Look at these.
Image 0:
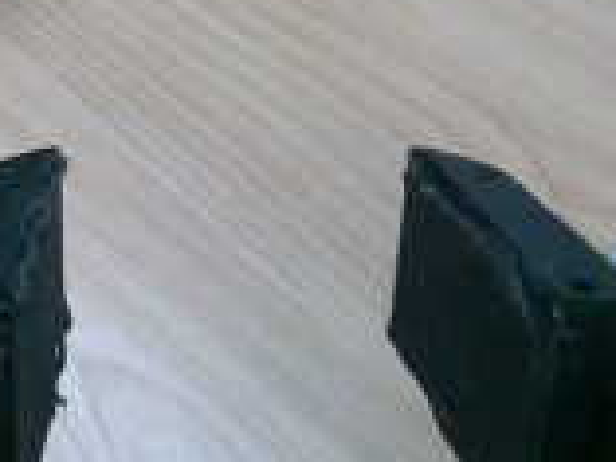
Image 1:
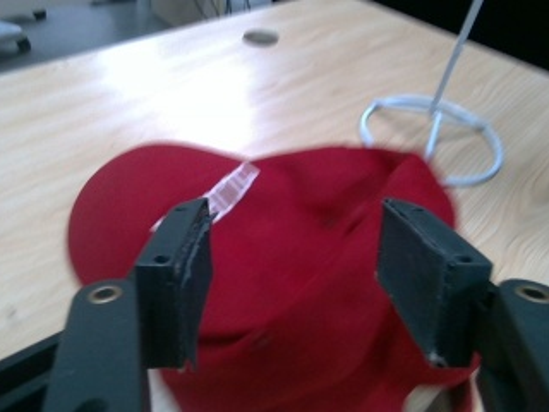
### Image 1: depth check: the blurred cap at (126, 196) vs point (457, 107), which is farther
point (457, 107)

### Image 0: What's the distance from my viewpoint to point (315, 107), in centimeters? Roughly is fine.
24

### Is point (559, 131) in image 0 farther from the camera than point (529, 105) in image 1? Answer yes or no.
no

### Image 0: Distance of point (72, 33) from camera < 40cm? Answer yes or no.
yes

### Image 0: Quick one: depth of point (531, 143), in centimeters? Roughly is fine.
24

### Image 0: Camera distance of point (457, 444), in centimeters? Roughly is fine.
9

